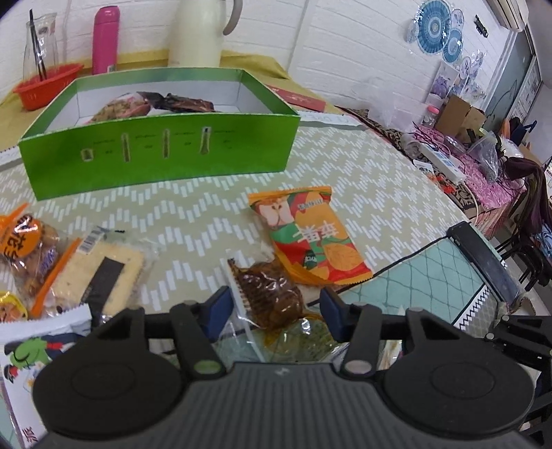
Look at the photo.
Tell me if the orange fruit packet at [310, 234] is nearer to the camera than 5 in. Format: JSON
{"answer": false}
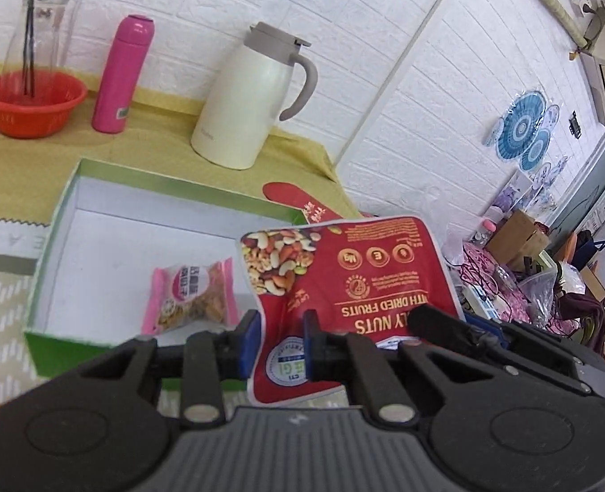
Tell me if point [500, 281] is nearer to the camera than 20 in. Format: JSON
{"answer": false}
